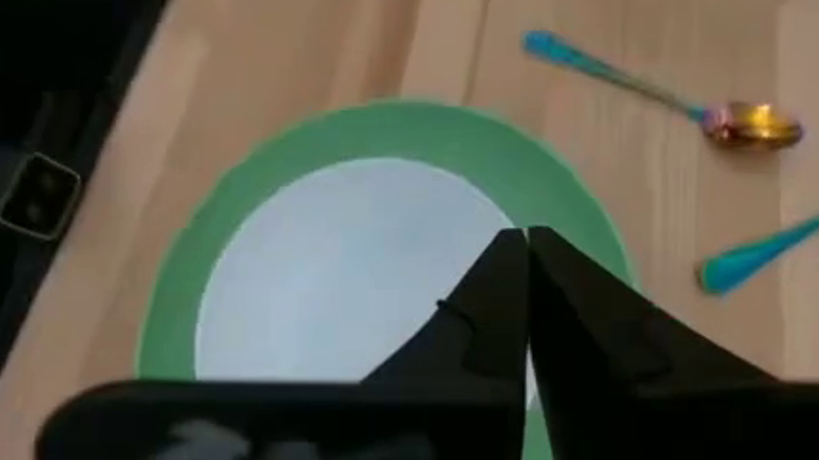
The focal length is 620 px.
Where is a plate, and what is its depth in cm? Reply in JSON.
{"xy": [339, 230], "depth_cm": 29.2}
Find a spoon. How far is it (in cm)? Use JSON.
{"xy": [740, 124], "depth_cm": 35.8}
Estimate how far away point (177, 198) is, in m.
0.38
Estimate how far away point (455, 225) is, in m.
0.29
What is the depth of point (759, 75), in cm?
38.2
